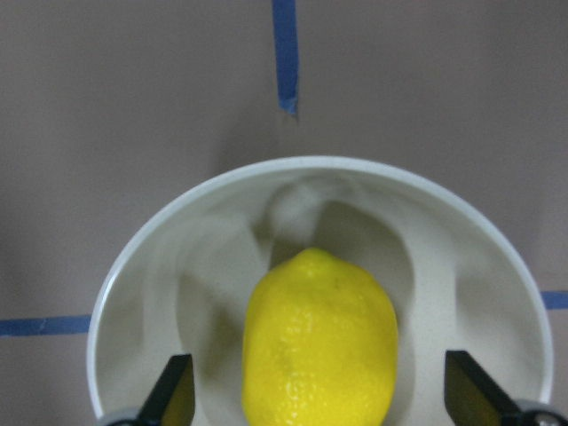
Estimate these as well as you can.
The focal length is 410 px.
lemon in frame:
Yes.
